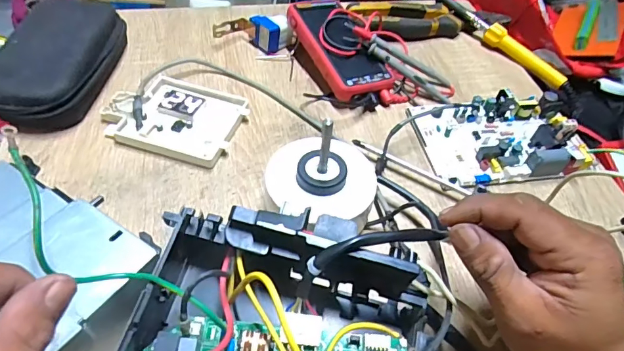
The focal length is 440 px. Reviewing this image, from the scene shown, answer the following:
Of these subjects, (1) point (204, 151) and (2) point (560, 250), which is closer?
(2) point (560, 250)

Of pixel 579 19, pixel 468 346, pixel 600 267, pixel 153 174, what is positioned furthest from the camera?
pixel 579 19

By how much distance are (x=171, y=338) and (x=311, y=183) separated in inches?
5.98

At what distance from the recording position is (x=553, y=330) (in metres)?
0.233

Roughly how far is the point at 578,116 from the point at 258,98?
0.791 m

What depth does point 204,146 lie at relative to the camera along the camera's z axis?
424mm

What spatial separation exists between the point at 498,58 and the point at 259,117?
32.3 centimetres

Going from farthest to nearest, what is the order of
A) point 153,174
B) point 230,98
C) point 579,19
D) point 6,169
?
point 579,19 > point 230,98 > point 153,174 > point 6,169

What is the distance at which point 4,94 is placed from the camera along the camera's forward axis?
1.329 ft

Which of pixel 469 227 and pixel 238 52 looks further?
pixel 238 52

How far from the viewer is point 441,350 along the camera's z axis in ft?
1.061

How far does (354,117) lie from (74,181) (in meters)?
0.282

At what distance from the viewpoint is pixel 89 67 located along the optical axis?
44.9 cm

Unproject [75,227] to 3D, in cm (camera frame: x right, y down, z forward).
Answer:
(-16.1, 3.5, 29.7)

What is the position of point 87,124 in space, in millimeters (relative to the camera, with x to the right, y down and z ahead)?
(-227, -51, 442)

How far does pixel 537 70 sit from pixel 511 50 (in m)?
0.041

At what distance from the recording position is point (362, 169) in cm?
36.2

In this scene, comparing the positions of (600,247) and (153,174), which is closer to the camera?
(600,247)

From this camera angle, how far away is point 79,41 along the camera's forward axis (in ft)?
1.492

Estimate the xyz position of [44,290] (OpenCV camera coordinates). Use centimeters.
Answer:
(-11.8, 5.1, 19.3)

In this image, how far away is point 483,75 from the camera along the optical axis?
0.542 metres

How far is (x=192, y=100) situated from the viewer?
0.454 meters

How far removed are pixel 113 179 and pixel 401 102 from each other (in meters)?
0.310
